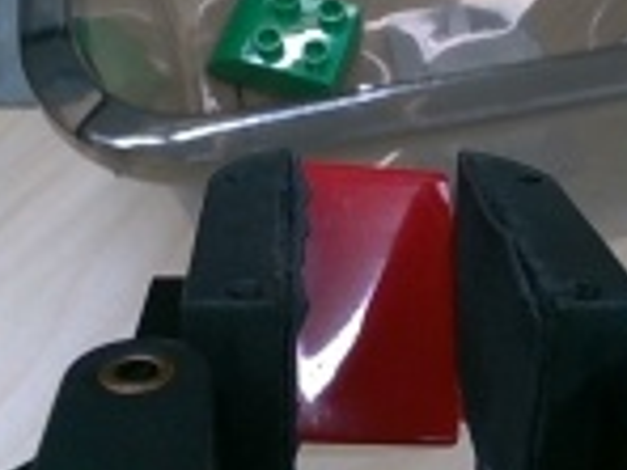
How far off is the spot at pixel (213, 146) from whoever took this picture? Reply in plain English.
6.6 inches.

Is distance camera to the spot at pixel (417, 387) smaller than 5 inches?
Yes

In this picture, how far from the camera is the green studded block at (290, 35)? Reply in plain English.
12.1 inches, roughly.

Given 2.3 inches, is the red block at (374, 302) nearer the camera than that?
No

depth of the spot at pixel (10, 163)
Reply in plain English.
Maybe 12.5 inches.

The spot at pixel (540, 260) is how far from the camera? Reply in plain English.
3.3 inches, roughly.

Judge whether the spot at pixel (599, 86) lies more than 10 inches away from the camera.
No

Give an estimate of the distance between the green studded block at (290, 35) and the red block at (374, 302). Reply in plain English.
~8.4 inches

